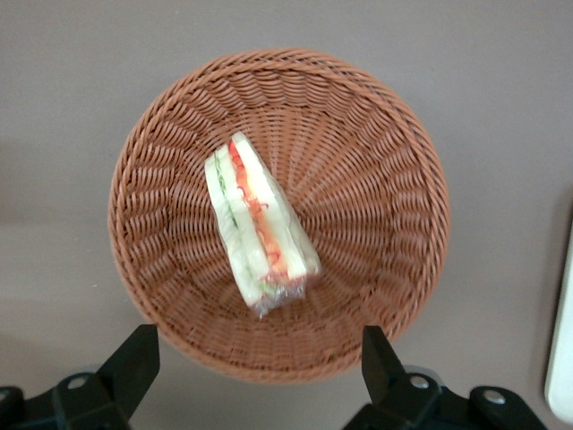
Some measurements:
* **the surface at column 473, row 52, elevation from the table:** 0 mm
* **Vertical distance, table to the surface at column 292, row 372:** 54 mm
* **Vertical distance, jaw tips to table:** 194 mm
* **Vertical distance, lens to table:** 345 mm
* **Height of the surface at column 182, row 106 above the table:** 48 mm
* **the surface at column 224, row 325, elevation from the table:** 23 mm
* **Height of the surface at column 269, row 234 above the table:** 110 mm
